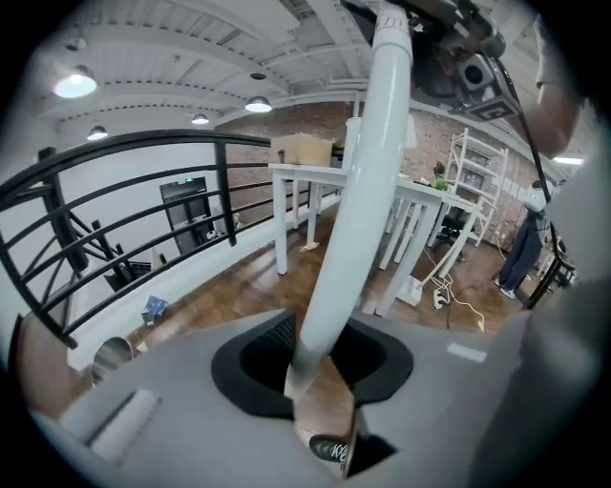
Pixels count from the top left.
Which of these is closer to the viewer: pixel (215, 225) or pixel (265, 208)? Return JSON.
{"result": "pixel (265, 208)"}
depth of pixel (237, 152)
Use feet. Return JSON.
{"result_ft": 14.3}
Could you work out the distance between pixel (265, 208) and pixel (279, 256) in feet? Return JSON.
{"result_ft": 13.9}
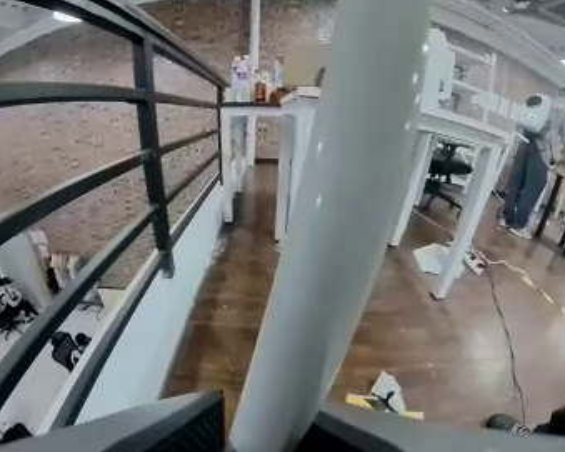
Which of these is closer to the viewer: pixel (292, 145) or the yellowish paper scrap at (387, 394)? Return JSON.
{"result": "yellowish paper scrap at (387, 394)"}
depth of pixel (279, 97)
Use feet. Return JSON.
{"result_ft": 4.7}
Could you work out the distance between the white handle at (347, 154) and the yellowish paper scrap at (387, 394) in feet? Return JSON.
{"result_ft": 2.7}
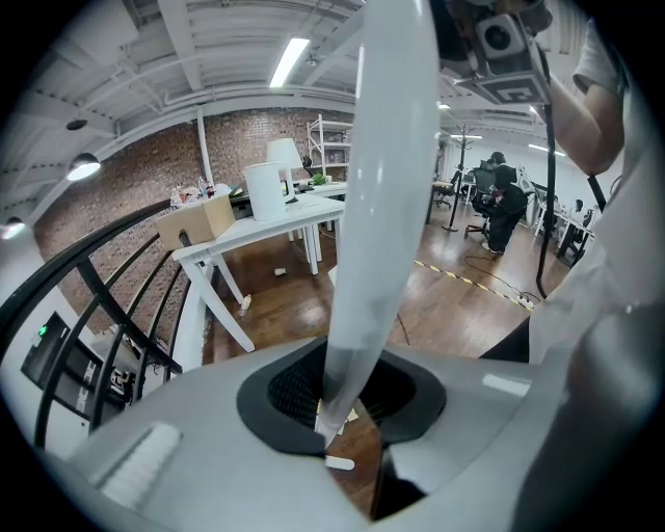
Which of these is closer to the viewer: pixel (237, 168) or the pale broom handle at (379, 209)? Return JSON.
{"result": "pale broom handle at (379, 209)"}
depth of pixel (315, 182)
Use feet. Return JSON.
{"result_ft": 5.5}
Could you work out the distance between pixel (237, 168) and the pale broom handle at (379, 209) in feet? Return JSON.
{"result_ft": 11.9}
